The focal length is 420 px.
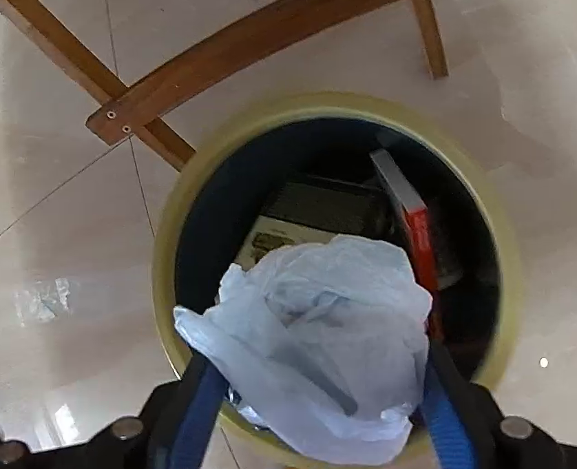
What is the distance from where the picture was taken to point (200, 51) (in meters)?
0.369

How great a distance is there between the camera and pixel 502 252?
210 mm

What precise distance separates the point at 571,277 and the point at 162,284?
41.1cm

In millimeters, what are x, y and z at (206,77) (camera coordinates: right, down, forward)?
(-82, -155, 393)

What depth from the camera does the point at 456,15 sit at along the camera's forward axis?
0.421m

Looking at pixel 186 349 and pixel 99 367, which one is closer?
pixel 186 349

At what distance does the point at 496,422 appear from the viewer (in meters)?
0.075

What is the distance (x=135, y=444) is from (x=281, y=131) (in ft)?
0.776

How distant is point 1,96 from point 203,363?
1.010 metres

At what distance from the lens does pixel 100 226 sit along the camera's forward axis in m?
0.644

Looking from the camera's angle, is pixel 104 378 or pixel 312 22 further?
pixel 104 378

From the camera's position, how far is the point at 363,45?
46.7 cm

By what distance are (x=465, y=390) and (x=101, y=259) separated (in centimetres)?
65.7

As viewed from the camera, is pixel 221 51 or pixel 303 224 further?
pixel 221 51

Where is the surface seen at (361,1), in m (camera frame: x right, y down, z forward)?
(0.062, -0.208, 0.331)

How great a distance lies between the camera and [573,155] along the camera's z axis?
0.380 meters

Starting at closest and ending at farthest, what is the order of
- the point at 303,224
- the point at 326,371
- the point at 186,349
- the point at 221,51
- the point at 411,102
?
the point at 326,371 → the point at 186,349 → the point at 303,224 → the point at 221,51 → the point at 411,102

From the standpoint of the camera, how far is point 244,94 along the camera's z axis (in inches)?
20.78

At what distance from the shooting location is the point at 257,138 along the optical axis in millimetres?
276

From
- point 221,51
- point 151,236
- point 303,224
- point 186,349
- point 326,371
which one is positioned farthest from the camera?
point 151,236

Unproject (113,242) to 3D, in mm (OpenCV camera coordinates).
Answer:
(-279, 13, 632)

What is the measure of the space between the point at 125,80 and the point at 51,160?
8.95 inches

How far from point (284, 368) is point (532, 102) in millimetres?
437
